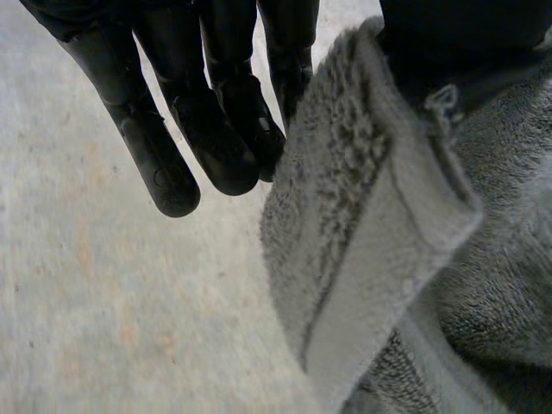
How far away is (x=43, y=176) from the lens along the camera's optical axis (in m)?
0.625

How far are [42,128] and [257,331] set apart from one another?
1.872 ft

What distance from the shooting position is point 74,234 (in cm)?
59.4

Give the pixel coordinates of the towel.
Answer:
(371, 224)

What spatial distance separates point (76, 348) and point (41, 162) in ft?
1.151

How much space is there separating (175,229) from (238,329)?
211mm

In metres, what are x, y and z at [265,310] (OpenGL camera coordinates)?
(-0.020, -0.176, -0.595)

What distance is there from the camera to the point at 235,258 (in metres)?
0.617

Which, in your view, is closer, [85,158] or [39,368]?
[39,368]

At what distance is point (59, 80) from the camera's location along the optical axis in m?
0.700

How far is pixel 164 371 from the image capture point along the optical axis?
0.537 m

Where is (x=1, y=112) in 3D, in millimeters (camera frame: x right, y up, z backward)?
(-544, 192, -663)

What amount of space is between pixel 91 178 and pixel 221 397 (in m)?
0.453

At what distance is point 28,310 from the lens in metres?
0.541

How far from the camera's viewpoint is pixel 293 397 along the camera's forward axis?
0.555m

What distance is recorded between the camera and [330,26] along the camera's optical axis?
2.794ft
